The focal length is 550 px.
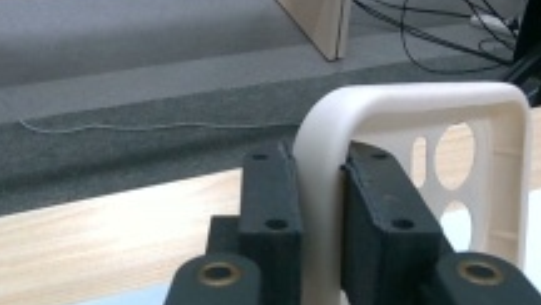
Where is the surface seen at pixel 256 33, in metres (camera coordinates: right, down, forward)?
(-0.050, -0.430, 1.966)

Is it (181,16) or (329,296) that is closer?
(329,296)

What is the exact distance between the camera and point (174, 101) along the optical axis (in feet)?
5.309

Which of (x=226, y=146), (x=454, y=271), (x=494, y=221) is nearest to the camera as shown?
(x=454, y=271)

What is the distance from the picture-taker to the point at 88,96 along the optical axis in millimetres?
1625

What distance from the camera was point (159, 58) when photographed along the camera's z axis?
181.3cm

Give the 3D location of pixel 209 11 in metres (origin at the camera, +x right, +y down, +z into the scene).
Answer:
(-0.239, -0.550, 2.109)

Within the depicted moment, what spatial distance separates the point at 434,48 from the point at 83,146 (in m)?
1.194

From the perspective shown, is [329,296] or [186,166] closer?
[329,296]

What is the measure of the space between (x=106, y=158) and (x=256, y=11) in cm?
98.5

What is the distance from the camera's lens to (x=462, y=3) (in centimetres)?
212.0

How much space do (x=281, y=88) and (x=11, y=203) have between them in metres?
0.825

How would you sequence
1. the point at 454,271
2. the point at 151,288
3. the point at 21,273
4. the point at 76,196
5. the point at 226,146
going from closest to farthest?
1. the point at 454,271
2. the point at 151,288
3. the point at 21,273
4. the point at 76,196
5. the point at 226,146

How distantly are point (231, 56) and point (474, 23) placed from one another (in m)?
0.899

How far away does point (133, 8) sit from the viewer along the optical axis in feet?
6.917

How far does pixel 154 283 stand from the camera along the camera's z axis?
12.04 inches

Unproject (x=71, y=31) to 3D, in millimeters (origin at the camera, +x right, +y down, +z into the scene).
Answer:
(-721, -440, 1959)

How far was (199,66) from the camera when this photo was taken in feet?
5.837

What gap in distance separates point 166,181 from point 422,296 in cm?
129.8

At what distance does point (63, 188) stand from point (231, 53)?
30.46 inches

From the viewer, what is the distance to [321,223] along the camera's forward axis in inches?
3.93

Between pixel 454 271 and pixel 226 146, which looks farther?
pixel 226 146

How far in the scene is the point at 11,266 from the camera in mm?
313
